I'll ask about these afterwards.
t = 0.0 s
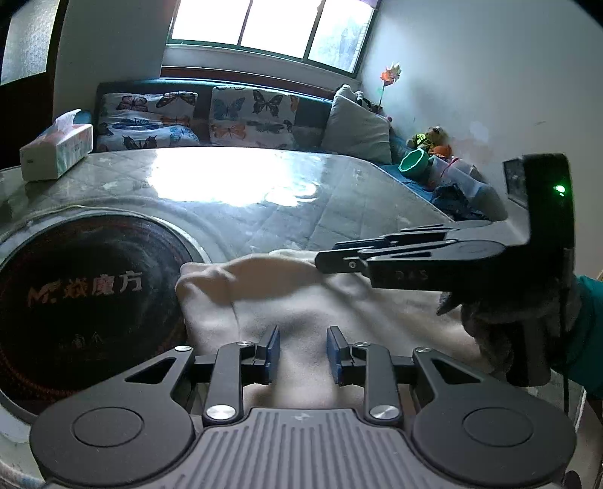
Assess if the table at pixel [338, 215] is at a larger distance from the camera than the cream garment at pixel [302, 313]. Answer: yes
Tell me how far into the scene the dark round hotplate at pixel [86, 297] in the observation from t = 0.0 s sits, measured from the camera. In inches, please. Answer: Somewhere near 6.9 in.
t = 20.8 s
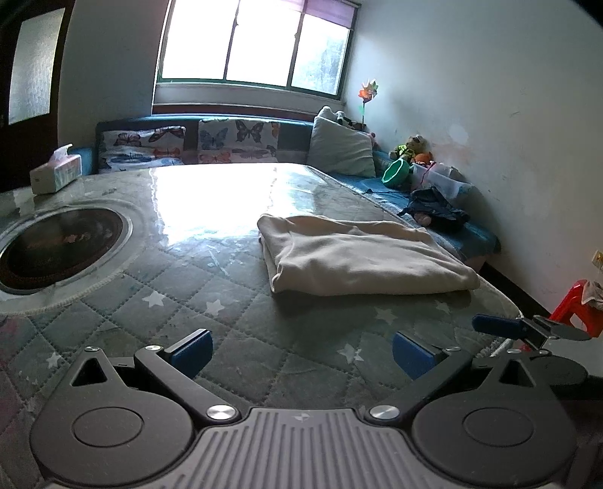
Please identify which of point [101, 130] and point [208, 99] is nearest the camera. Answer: Going with point [101, 130].
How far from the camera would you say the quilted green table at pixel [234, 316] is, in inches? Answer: Depth: 10.2 in.
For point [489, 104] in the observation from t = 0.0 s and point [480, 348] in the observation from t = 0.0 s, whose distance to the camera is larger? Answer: Point [489, 104] in the observation from t = 0.0 s is deeper.
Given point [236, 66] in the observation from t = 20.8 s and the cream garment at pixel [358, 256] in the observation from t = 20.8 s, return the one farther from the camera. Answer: Point [236, 66] in the observation from t = 20.8 s, it's more distant.
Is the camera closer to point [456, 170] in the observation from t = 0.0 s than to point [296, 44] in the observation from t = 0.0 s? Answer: yes
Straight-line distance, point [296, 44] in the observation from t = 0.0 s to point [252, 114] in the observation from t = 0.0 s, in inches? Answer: Somewhere around 55.2 in.
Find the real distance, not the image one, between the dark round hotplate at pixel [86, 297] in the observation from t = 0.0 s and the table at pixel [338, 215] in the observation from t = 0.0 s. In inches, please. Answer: Close to 12.6 in.
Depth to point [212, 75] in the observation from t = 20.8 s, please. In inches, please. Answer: It's roughly 88.2 in from the lens.
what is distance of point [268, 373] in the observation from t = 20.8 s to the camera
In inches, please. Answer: Its depth is about 8.3 in.
